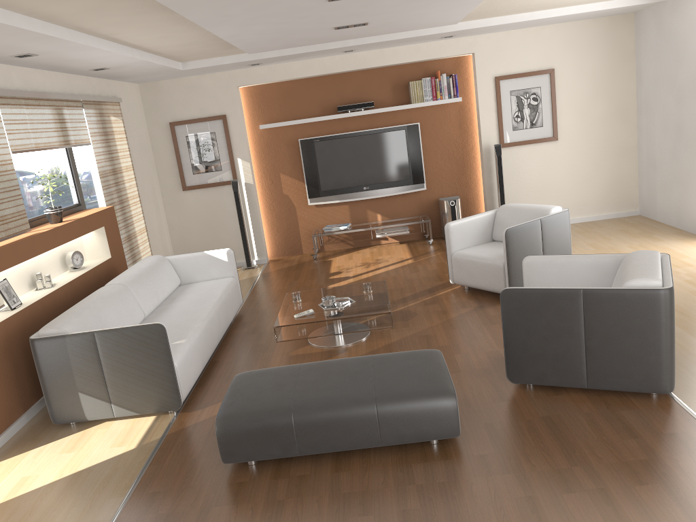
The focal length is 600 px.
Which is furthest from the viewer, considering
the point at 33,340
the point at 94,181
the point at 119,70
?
the point at 94,181

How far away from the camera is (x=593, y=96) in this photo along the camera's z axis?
299 inches

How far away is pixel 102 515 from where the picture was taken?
3014 millimetres

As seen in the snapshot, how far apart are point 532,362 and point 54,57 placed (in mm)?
4191

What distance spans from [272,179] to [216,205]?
0.83m

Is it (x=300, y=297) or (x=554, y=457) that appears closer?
(x=554, y=457)

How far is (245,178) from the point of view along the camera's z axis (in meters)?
7.88

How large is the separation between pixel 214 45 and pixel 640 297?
4.50m

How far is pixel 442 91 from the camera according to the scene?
25.2ft

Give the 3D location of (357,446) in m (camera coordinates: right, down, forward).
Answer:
(0.05, 0.97, 3.16)

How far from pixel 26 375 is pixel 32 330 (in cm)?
34

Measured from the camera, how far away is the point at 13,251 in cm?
433

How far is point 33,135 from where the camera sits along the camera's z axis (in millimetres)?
4960

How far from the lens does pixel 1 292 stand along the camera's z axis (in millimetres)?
4315

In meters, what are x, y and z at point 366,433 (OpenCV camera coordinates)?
(0.10, 0.89, 3.13)

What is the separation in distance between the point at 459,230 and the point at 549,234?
83 centimetres

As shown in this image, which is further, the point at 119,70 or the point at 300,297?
the point at 119,70

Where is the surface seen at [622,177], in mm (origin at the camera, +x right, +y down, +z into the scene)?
(3557, -1080, 7817)

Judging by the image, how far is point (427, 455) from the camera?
10.3 ft

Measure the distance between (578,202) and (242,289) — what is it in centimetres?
448

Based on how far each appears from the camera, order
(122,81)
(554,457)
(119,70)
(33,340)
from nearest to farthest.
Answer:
(554,457) → (33,340) → (119,70) → (122,81)

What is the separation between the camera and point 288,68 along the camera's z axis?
24.8 feet

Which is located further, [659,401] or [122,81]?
[122,81]
